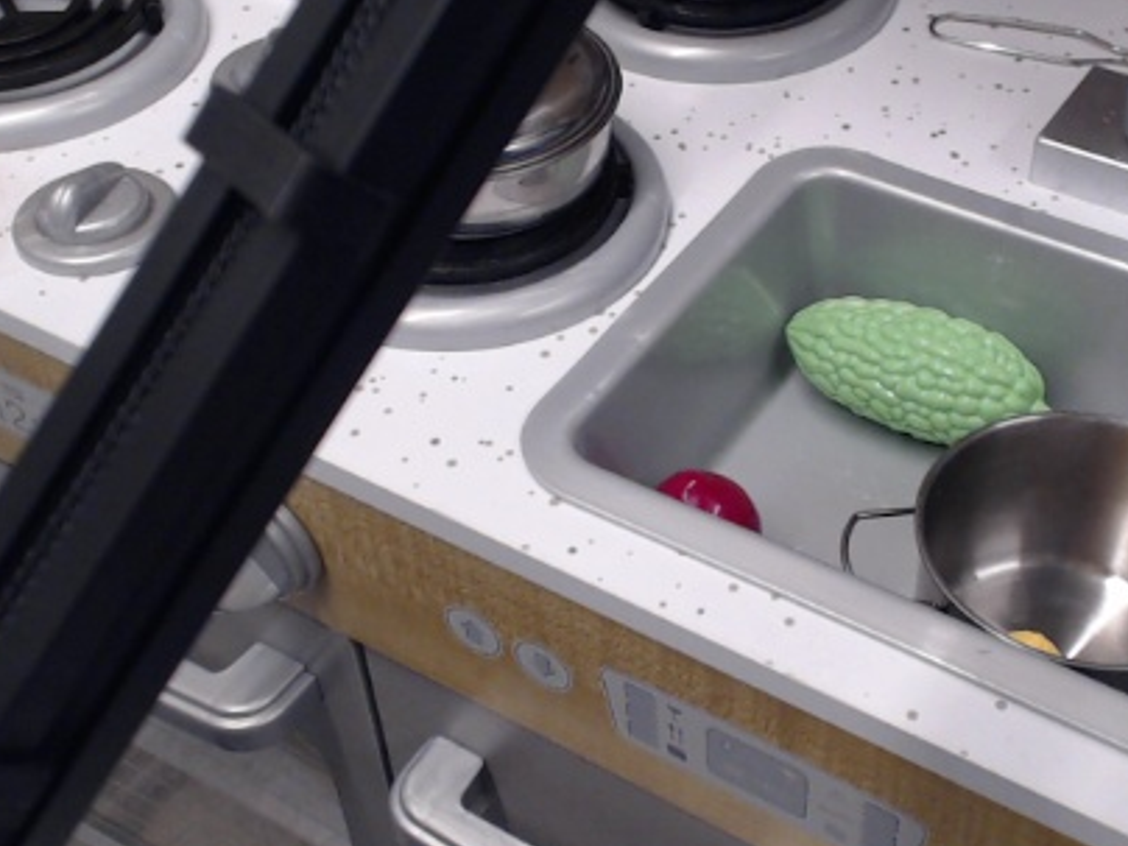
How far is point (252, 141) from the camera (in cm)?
18.2
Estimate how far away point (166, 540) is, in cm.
18.4
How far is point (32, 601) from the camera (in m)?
0.18
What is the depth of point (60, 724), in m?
0.19
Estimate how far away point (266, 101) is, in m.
0.18
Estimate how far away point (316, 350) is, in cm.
18.5
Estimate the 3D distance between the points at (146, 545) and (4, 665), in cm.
2.0
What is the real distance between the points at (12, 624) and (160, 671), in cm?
1.8
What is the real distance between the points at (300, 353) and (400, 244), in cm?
1.6
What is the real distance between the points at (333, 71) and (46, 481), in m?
0.06
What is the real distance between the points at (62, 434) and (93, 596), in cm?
1.9
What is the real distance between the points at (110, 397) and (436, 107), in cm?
4.7
